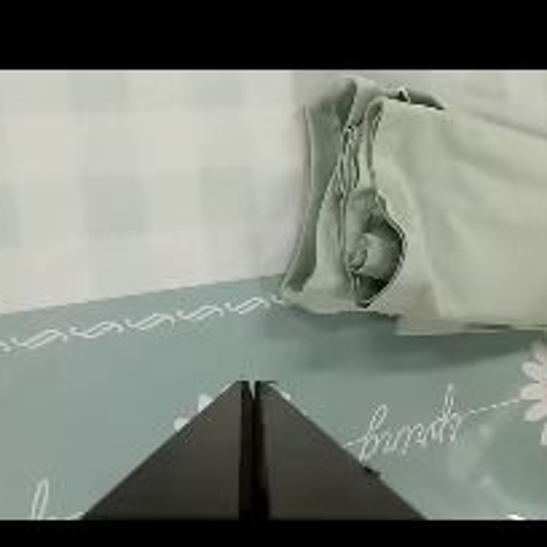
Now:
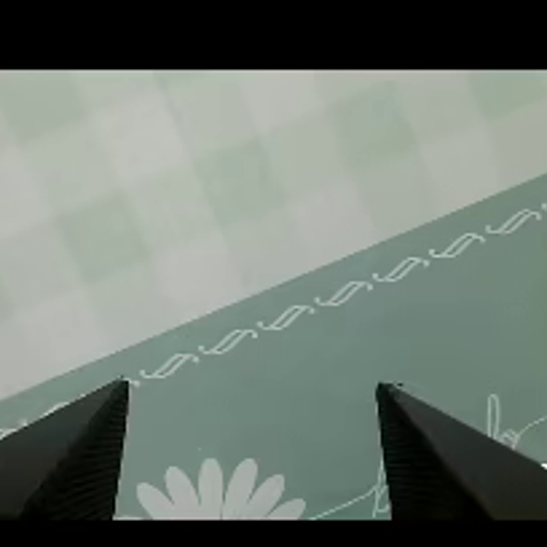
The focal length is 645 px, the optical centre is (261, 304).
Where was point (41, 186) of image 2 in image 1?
[193, 143]
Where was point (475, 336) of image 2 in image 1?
[448, 340]
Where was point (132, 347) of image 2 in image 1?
[225, 283]
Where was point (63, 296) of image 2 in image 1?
[185, 229]
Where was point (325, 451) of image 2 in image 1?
[338, 401]
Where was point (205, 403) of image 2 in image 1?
[265, 341]
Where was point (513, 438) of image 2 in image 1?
[458, 422]
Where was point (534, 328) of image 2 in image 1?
[483, 344]
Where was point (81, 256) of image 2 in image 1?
[207, 203]
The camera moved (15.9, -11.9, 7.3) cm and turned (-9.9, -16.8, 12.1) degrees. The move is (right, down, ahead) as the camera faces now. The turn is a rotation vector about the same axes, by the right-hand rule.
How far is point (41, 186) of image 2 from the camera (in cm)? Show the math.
Same point in image 1: (193, 143)
Lens distortion: small
With the camera's turn undone = (193, 143) rotated by (9.9, 16.8, -12.1) degrees = (337, 16)
Disparity in x = 337 − 41 = 296 px
Pixels from centre = 337 − 261 = 76 px
Depth = (focal length × move right − pixels from centre × move ahead) ÷ disparity = (645 × 15.9 − 76 × 7.3) ÷ 296 = (10255.5 − 554.8) ÷ 296 = 9700.7 ÷ 296 = 32.8 cm
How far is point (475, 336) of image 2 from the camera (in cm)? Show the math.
Same point in image 1: (448, 340)
Lens distortion: small
With the camera's turn undone = (448, 340) rotated by (9.9, 16.8, -12.1) degrees = (673, 156)
Disparity in x = 673 − 475 = 198 px
Pixels from centre = 673 − 261 = 412 px
Depth = (focal length × move right − pixels from centre × move ahead) ÷ disparity = (645 × 15.9 − 412 × 7.3) ÷ 198 = (10255.5 − 3007.6) ÷ 198 = 7247.9 ÷ 198 = 36.6 cm
